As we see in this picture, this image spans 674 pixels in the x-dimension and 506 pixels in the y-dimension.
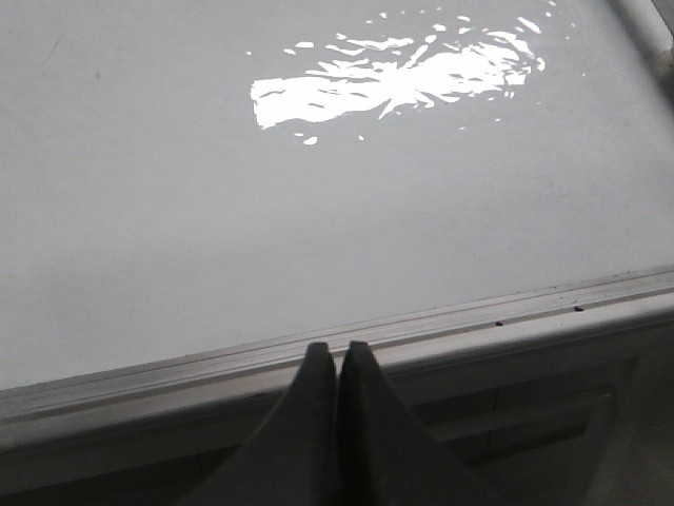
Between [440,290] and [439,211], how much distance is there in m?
0.031

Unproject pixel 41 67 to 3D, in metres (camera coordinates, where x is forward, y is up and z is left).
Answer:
(0.197, 0.062, 0.111)

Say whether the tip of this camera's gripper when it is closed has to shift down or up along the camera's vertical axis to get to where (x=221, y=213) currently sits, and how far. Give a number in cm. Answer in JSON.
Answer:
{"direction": "up", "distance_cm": 4.0}

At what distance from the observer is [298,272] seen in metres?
0.192

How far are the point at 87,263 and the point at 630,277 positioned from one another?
0.673ft

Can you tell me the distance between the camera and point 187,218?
0.192m

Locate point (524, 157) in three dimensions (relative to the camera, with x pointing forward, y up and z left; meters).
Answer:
(0.214, 0.030, -0.077)

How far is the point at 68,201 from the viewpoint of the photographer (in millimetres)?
188

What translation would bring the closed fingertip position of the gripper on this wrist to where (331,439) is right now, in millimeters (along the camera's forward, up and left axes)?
(-31, -1, 1)

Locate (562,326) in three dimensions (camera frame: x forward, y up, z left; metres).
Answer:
(0.196, -0.035, -0.085)

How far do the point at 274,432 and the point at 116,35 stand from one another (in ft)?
0.595

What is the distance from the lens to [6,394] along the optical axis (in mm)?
168

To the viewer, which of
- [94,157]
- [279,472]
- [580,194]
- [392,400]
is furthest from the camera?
[580,194]

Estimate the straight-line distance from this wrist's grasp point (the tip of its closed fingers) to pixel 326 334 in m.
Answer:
0.070

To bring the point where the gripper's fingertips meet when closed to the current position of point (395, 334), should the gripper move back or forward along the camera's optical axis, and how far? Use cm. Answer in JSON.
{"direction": "forward", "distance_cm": 7.2}

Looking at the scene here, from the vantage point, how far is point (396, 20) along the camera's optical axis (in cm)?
22.0

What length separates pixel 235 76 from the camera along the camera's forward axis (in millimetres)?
206

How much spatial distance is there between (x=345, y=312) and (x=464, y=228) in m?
0.058

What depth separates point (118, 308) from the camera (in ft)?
0.597

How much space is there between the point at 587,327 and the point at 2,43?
244mm

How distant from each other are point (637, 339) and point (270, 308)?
140 mm

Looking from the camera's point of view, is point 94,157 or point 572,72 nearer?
point 94,157

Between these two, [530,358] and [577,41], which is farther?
[577,41]

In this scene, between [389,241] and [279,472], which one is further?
[389,241]

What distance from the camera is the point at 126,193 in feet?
0.627

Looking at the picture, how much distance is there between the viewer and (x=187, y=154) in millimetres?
197

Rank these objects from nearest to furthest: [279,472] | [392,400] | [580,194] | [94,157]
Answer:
[279,472] → [392,400] → [94,157] → [580,194]
